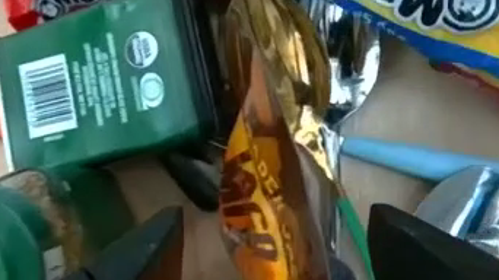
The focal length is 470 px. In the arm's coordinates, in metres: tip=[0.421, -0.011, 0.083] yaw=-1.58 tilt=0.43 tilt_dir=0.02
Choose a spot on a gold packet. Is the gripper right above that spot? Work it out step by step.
Gold packet: pixel (273, 180)
Spot straight below the gripper: (269, 212)
Gap right in the picture ≈ 0.002 m
Gap up in the picture ≈ 0.010 m
Picture right, in the arm's axes = (cos(yaw), sin(yaw)) = (cos(-1.58), sin(-1.58)) = (-0.009, -1.000)
Picture up, in the arm's axes = (-sin(yaw), cos(yaw)) = (1.000, -0.009)
Move = gap right × picture right + gap up × picture up = 0.002 × (-0.009, -1.000) + 0.010 × (1.000, -0.009) = (0.010, -0.002) m
New position = tip + move = (0.421, -0.011) + (0.010, -0.002) = (0.431, -0.013) m
Distance to move = √(0.010² + (-0.002)²) = 0.010 m
Lined up (within 0.02 m)? 0.010 < 0.02, so yes
